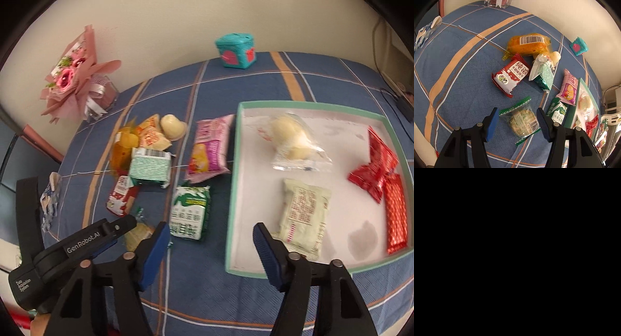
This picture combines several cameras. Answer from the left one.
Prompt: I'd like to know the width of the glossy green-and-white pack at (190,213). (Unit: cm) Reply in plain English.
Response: The glossy green-and-white pack at (190,213) is approximately 4.6 centimetres in width.

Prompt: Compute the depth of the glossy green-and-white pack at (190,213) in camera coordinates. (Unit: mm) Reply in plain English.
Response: The distance from the camera to the glossy green-and-white pack at (190,213) is 179 millimetres.

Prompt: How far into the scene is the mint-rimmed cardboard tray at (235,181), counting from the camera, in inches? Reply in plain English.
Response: The mint-rimmed cardboard tray at (235,181) appears at a camera distance of 6.9 inches.

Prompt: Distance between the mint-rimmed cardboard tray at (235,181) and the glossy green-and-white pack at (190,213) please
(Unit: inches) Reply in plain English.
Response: In the real scene, the mint-rimmed cardboard tray at (235,181) and the glossy green-and-white pack at (190,213) are separated by 2.5 inches, point to point.

